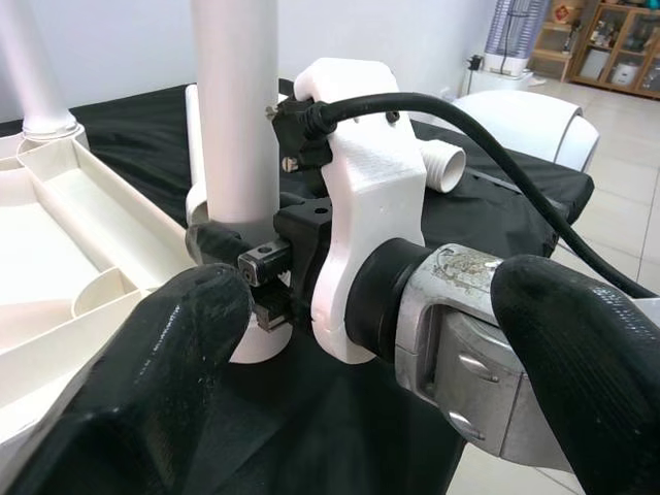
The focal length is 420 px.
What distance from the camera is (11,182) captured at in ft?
0.989

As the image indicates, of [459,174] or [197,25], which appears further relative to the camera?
[459,174]

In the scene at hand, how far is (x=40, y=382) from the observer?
0.595 ft

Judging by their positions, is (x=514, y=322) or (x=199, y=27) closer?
(x=514, y=322)

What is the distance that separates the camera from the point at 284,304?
0.169 metres

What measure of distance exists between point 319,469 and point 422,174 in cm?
13.1

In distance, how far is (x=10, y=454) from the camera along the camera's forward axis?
0.161 m

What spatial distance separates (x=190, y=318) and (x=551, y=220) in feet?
0.516

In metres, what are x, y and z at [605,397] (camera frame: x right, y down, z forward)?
(0.041, 0.023, 0.063)

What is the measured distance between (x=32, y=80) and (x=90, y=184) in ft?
0.304

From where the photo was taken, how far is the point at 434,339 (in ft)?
0.446

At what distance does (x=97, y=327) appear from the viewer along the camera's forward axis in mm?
202

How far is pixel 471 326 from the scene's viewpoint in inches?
4.85

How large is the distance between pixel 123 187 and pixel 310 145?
23.1cm

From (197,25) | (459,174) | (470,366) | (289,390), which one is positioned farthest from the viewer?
(459,174)

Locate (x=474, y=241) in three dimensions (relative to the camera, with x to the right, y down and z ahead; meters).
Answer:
(0.121, -0.005, 0.360)

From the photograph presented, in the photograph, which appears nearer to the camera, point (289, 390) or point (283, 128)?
point (283, 128)

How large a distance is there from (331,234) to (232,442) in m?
0.109

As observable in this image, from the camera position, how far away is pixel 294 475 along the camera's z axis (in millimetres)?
177

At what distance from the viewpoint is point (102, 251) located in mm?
247

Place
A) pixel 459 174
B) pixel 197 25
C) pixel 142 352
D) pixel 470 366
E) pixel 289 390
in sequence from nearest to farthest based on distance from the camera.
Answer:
1. pixel 142 352
2. pixel 470 366
3. pixel 197 25
4. pixel 289 390
5. pixel 459 174

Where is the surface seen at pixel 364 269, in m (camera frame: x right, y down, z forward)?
(0.011, 0.008, 0.149)

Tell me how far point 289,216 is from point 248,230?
0.117 ft
